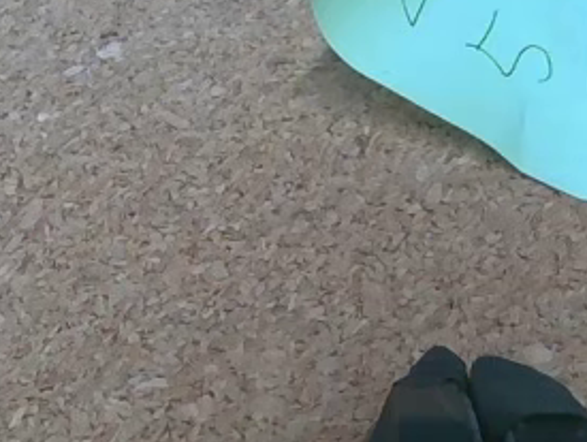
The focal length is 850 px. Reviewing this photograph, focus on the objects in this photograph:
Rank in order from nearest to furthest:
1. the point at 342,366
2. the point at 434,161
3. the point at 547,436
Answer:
the point at 547,436
the point at 342,366
the point at 434,161

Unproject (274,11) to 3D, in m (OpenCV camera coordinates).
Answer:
(-0.003, -0.036, 0.153)

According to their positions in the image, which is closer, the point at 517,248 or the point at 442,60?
the point at 517,248

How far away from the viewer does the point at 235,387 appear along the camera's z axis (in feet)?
0.35

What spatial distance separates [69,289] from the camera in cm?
11.7

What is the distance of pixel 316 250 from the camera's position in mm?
120

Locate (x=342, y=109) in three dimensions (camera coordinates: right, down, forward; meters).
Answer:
(0.008, -0.018, 0.138)

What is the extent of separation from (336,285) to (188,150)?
0.109 ft

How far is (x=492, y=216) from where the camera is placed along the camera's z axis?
12.3 cm

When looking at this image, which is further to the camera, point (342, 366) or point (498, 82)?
point (498, 82)

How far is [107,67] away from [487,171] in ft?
0.21

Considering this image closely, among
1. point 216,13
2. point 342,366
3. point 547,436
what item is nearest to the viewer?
point 547,436

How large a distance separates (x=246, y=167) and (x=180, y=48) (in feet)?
0.10

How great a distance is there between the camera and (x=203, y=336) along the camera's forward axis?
0.11m

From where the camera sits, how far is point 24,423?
0.10 metres

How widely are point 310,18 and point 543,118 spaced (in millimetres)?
45

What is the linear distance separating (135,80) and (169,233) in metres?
0.03

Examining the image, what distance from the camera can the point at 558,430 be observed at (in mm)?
72

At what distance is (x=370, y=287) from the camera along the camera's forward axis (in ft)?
0.38

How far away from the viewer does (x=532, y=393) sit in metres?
0.08

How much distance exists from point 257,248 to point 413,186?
0.03 meters

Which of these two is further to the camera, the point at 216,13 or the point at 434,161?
the point at 216,13

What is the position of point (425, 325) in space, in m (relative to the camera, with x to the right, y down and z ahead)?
(0.018, 0.014, 0.111)
